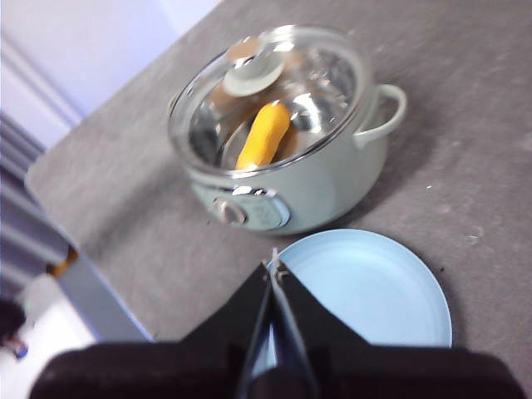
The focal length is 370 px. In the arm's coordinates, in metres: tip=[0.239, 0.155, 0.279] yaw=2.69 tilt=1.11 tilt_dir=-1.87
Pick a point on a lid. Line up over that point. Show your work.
Lid: at (309, 68)
Spot straight below the gripper: below the image
Offset right in the image ~ 0.005 m
Offset up in the image ~ 0.372 m
Image right, in the arm's axes = (cos(yaw), sin(yaw)) = (cos(2.69), sin(2.69)) = (-0.900, 0.436)
Image up, in the arm's axes = (-sin(yaw), cos(yaw)) = (-0.436, -0.900)
Move = offset right * image right + offset up * image up = 0.005 * (-0.900, 0.436) + 0.372 * (-0.436, -0.900) = (-0.167, -0.333) m
Target = tip + move = (0.239, 0.155) + (-0.167, -0.333) = (0.072, -0.178) m
Length of the move = sqrt((-0.167)**2 + (-0.333)**2) = 0.373 m
Lined up already (within 0.02 m)? 0.373 >= 0.02, so no
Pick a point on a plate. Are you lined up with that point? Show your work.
Plate: at (368, 280)
Spot straight below the gripper: below the image
Offset right in the image ~ 0.031 m
Offset up in the image ~ 0.125 m
Image right, in the arm's axes = (cos(yaw), sin(yaw)) = (cos(2.69), sin(2.69)) = (-0.900, 0.436)
Image up, in the arm's axes = (-sin(yaw), cos(yaw)) = (-0.436, -0.900)
Move = offset right * image right + offset up * image up = 0.031 * (-0.900, 0.436) + 0.125 * (-0.436, -0.900) = (-0.082, -0.099) m
Target = tip + move = (0.239, 0.155) + (-0.082, -0.099) = (0.157, 0.056) m
Length of the move = sqrt((-0.082)**2 + (-0.099)**2) = 0.129 m
Lined up (within 0.02 m)? 0.129 >= 0.02, so no
